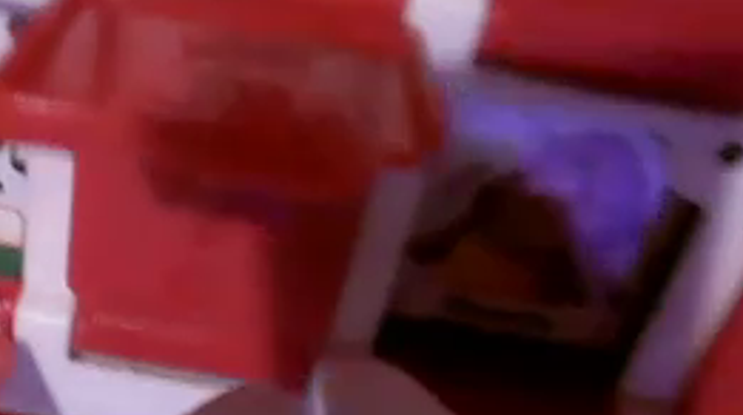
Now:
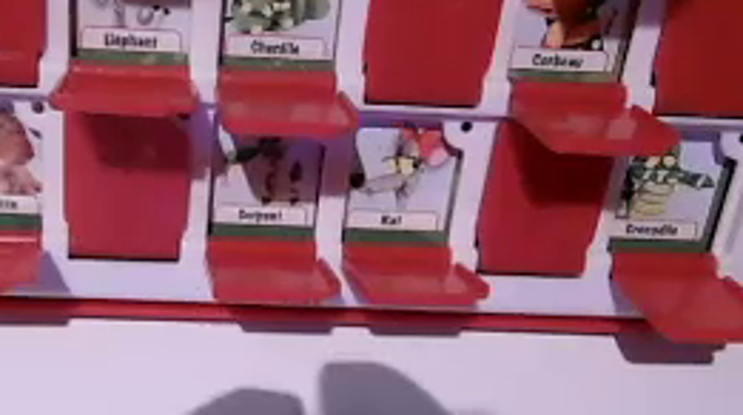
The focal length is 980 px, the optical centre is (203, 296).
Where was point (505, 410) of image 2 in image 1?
out of view
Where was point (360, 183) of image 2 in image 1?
out of view
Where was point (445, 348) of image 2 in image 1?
out of view
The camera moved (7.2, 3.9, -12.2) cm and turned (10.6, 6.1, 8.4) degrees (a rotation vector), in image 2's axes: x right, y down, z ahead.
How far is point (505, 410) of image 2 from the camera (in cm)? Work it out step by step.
Match in image 1: out of view, so can't triangulate
Depth by eye ≈ 24.0 cm
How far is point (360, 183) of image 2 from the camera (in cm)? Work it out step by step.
Match in image 1: out of view, so can't triangulate
Depth by eye ≈ 22.5 cm
